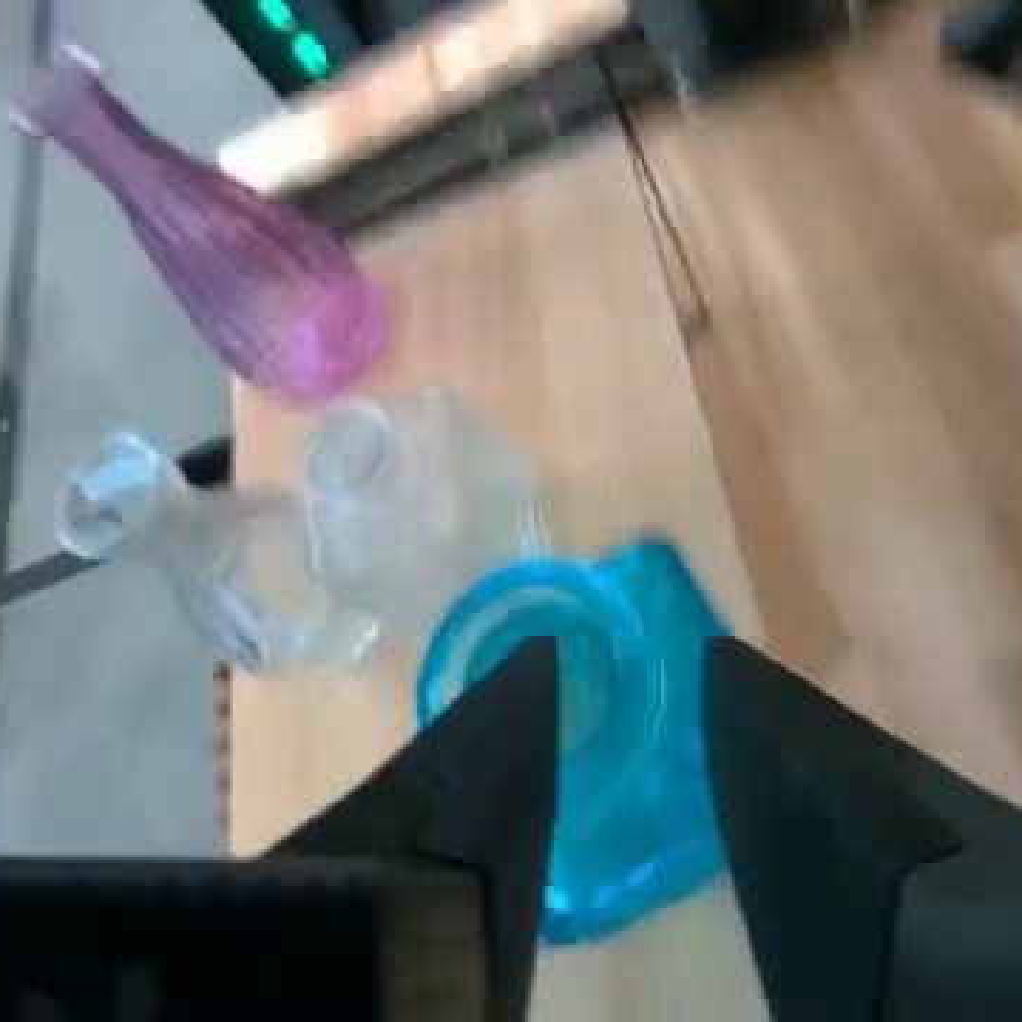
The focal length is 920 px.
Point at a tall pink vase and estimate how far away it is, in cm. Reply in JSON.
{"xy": [273, 288], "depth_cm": 34.7}
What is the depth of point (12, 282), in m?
2.397
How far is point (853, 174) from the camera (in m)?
0.510
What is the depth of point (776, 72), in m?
0.561
